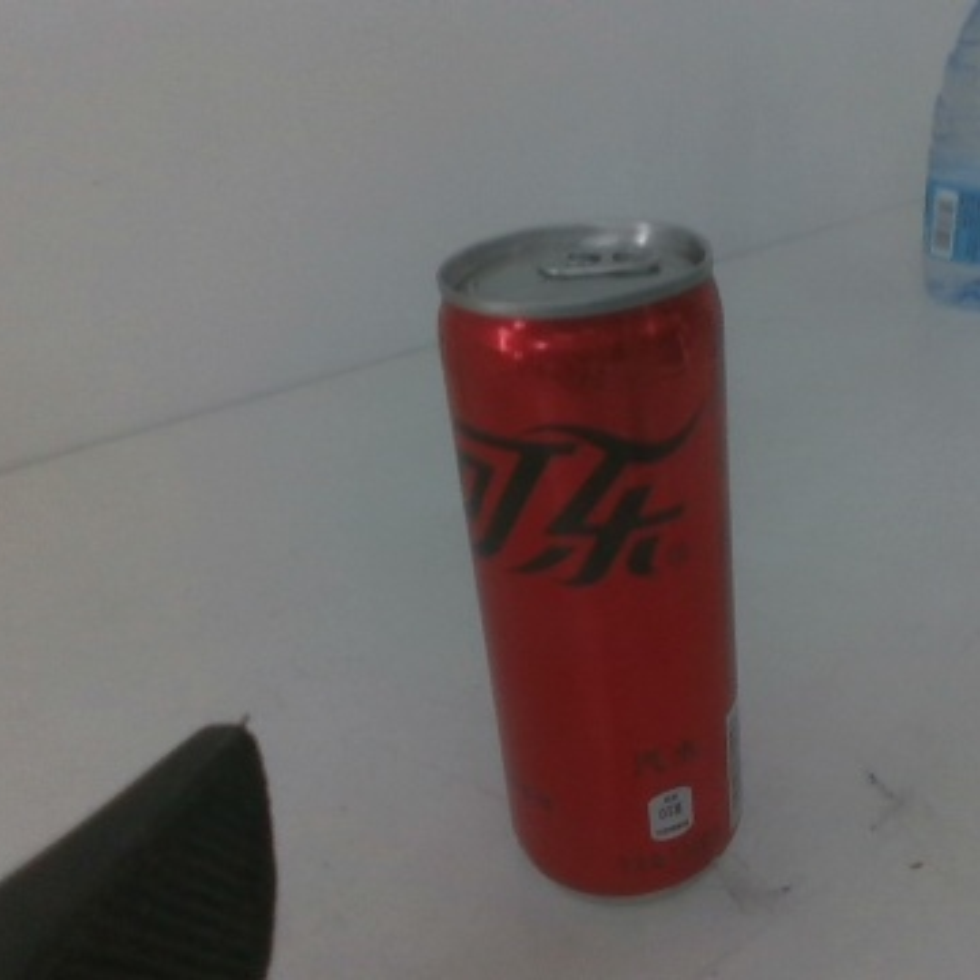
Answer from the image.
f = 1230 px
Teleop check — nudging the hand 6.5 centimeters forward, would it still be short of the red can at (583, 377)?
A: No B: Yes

B

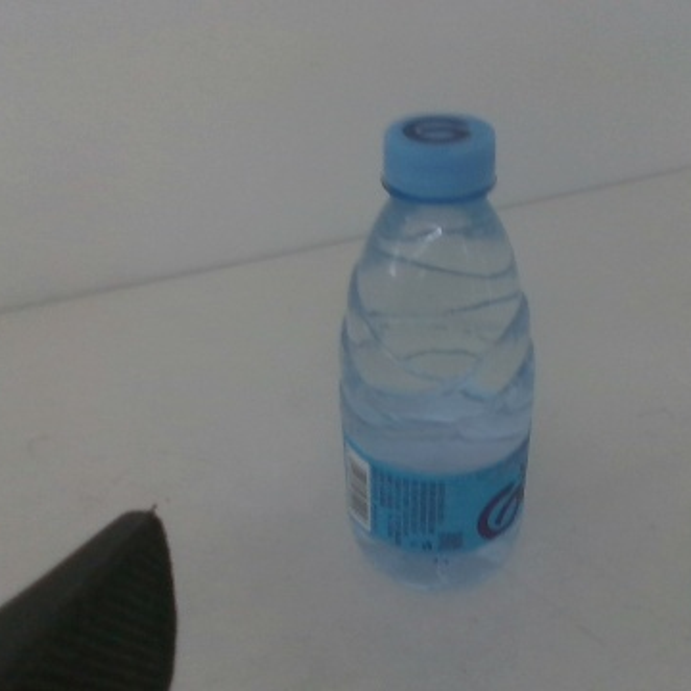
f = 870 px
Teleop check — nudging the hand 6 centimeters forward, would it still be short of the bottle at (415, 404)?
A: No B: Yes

B

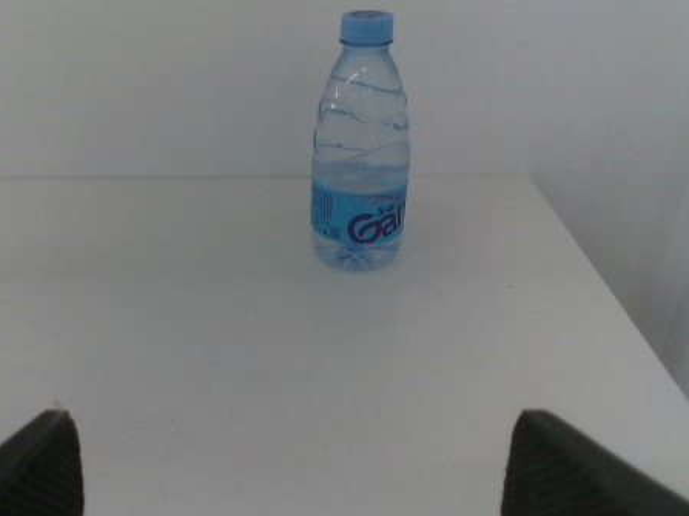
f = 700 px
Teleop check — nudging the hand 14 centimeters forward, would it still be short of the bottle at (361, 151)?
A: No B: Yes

B

